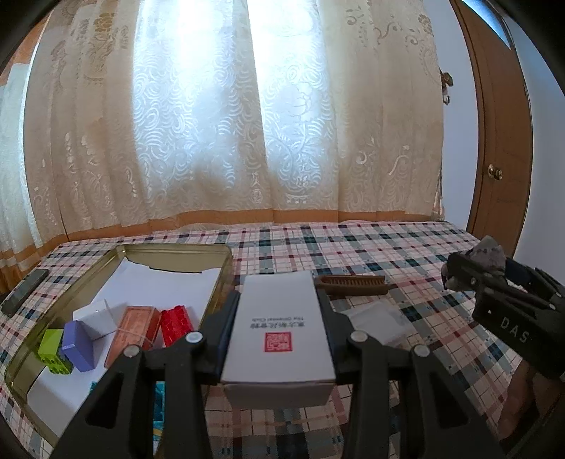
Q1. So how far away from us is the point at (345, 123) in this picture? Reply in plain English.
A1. Along the camera's viewing axis, the point at (345, 123) is 383 millimeters out.

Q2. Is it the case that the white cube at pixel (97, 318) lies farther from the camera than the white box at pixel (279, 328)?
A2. yep

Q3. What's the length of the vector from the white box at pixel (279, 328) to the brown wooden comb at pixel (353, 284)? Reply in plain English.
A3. The estimated distance from the brown wooden comb at pixel (353, 284) to the white box at pixel (279, 328) is 195 millimeters.

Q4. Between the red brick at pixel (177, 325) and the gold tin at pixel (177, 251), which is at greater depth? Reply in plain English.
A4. Between the gold tin at pixel (177, 251) and the red brick at pixel (177, 325), the one that lies farther from the camera is the gold tin.

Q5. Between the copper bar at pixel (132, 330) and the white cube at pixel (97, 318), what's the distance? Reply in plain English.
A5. The vector from the copper bar at pixel (132, 330) to the white cube at pixel (97, 318) has a length of 59 millimeters.

